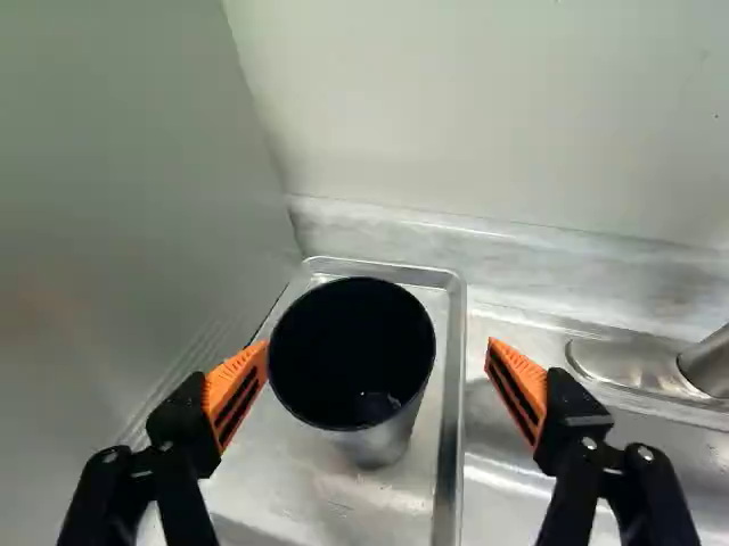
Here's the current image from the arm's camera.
Check if the cup at (349, 341) is closer to camera than the spot at pixel (395, 300). Yes or no?
Answer:
No
Could you check which is nearer to the camera, the spot at pixel (481, 231) or the steel sink at (494, 485)?
Answer:
The steel sink at (494, 485)
What's the camera depth reading for the spot at pixel (378, 306)?
Answer:
0.177 m
How far does the camera sit from the spot at pixel (79, 315)?
Answer:
0.150 m
In this picture, how far from the camera is the spot at pixel (332, 174)?
Answer:
0.354 m
